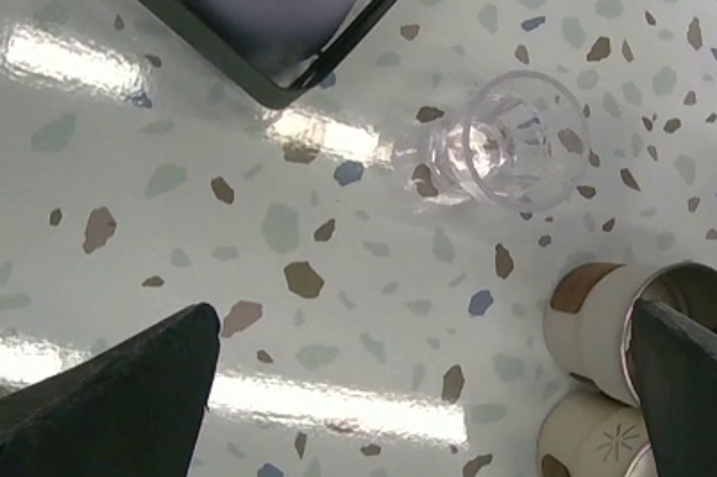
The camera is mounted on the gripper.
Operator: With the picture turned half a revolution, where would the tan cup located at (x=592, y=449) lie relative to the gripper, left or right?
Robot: left
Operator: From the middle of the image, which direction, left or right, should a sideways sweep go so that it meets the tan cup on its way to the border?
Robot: right
